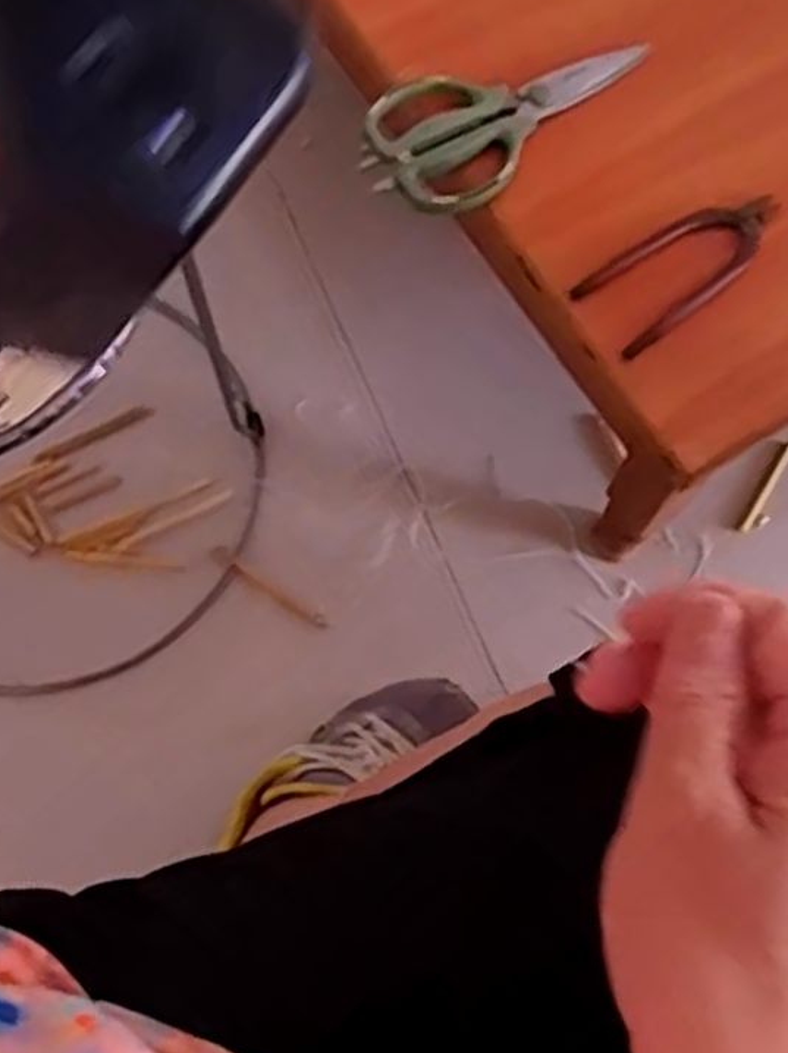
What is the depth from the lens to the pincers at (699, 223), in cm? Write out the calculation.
Opposite edges: (569, 296), (778, 205)
Actual size across the line of sight ≈ 14.1 cm
Size in pixels = sqrt((778 - 569)^2 + (296 - 205)^2) = 228 px
Focal length ≈ 1080 px
Depth = focal length * actual size / size in pixels = 1080 * 14.1 / 228 = 66.8 cm
